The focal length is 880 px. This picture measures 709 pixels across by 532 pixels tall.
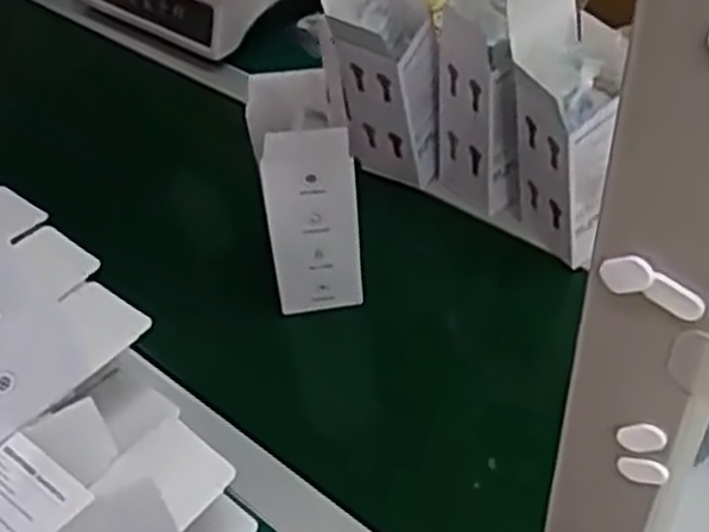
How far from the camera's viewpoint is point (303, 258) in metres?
0.715

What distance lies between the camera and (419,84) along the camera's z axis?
2.582ft

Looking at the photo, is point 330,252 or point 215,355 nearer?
point 330,252

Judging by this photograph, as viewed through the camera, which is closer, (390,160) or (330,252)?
(330,252)

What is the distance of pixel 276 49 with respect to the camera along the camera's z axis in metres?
1.054

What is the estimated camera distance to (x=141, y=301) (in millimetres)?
1066

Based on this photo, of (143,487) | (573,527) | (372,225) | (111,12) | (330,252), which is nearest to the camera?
(573,527)

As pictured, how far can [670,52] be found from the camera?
0.647 feet

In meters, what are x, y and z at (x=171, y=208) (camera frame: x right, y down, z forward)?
(-0.219, -0.069, 1.051)

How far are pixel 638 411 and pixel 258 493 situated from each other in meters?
0.479

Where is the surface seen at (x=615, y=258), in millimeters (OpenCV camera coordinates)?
(72, -2, 243)

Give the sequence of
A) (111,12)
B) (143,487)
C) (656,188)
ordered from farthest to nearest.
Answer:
(111,12) → (143,487) → (656,188)

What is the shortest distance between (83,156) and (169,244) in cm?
16.6

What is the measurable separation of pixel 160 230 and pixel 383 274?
359mm

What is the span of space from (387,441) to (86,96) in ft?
1.587

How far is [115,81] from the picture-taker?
0.950m

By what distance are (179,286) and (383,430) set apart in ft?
1.271

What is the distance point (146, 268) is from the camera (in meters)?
1.065

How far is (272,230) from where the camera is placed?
0.691 meters

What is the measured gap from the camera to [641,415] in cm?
27.9

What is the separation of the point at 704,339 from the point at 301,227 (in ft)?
1.556

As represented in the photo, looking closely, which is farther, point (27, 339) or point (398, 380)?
point (398, 380)

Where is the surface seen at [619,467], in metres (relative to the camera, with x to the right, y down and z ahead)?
(0.089, 0.068, 0.299)
